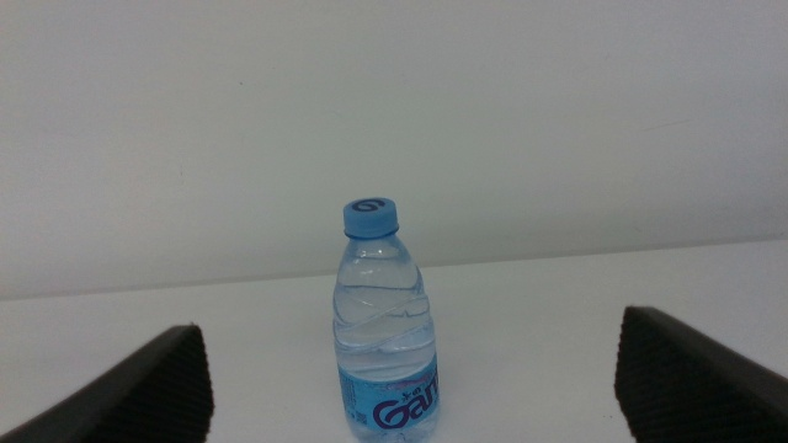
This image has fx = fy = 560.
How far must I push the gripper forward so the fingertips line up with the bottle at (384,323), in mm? Around 180 mm.
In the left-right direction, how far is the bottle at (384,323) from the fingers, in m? Left by 0.011 m.
